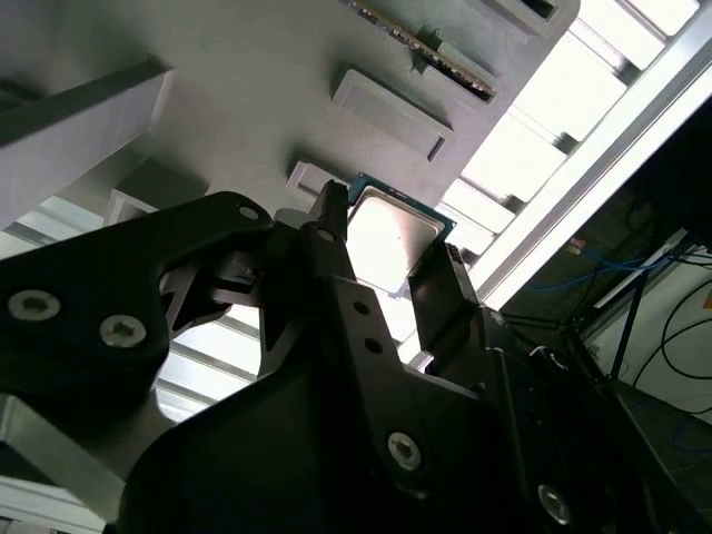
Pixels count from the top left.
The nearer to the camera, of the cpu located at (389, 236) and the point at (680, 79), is the cpu located at (389, 236).
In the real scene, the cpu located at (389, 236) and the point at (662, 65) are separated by 6.5 in, point to point.
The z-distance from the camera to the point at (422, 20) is 7.4 in.
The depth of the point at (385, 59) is 7.7 in.
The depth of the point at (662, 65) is 8.0 in.
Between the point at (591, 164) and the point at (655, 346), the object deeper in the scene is the point at (655, 346).
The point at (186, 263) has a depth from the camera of 3.5 in.
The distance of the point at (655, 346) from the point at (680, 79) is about 51.3 in.
